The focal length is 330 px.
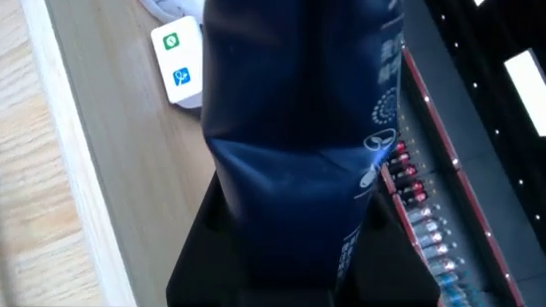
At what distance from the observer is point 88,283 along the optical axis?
0.675 feet

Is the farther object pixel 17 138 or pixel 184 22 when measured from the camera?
pixel 184 22

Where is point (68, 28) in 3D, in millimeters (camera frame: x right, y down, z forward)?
(-156, -96, 243)

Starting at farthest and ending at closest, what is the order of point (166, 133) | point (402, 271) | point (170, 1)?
point (170, 1), point (166, 133), point (402, 271)

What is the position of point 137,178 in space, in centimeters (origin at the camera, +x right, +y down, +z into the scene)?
(-10.7, 2.0, 25.8)

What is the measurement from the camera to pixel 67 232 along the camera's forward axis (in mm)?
212

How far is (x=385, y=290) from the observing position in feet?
0.227

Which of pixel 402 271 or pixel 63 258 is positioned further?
pixel 63 258

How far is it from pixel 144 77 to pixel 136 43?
4.2 centimetres

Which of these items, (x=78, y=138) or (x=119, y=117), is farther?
(x=119, y=117)

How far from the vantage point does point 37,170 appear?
0.720 feet

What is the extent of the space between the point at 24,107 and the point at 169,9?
23.6 centimetres

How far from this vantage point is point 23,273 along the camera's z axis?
22.0cm

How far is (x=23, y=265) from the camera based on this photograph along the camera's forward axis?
220mm

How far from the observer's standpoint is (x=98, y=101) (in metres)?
0.248

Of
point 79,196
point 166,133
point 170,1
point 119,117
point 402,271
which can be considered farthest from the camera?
point 170,1

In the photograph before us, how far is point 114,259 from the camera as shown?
0.206 meters

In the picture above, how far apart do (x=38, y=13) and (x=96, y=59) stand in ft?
0.162

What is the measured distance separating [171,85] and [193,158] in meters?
0.081

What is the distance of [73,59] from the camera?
23.8 cm

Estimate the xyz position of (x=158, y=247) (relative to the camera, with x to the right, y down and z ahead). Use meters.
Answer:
(-0.088, 0.072, 0.250)

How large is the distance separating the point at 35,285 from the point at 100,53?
18.3 cm
